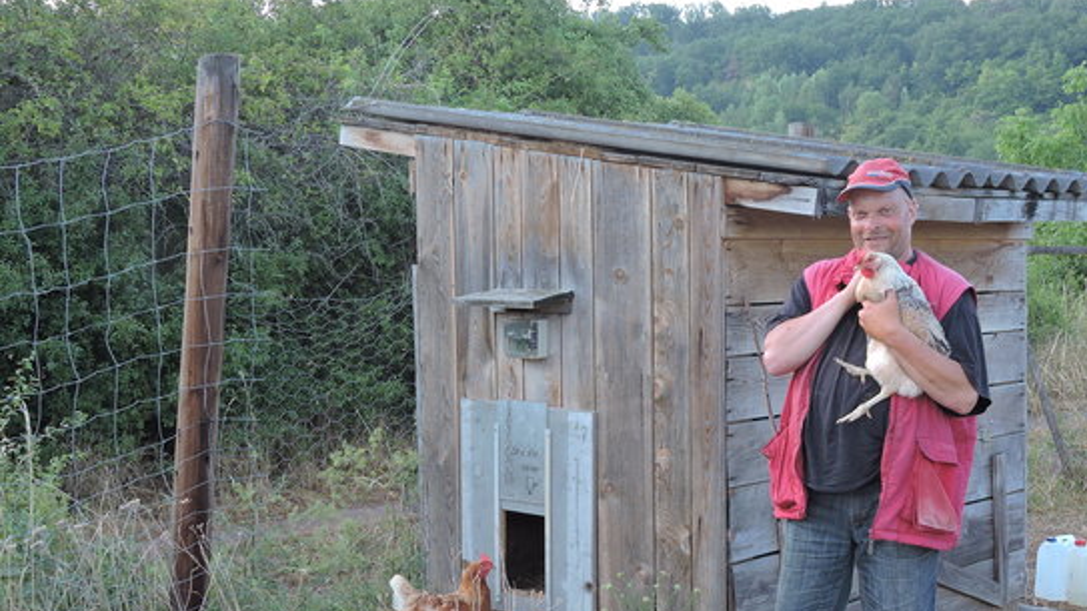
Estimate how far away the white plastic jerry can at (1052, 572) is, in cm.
777.7
